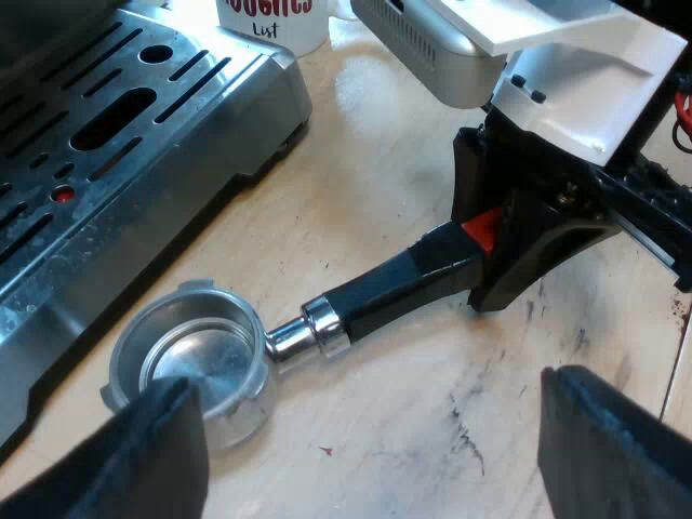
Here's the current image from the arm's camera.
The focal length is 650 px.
The depth at pixel 341,165 is 40.2 centimeters.
For pixel 96,247 versus pixel 607,88, closer to the camera is pixel 607,88.
Pixel 4,254 and pixel 341,165 are 19.5 centimeters apart.
From pixel 607,88 to pixel 96,247 it is 21.5 centimeters.
The range from the camera to pixel 329,434 is 28.9 centimeters.
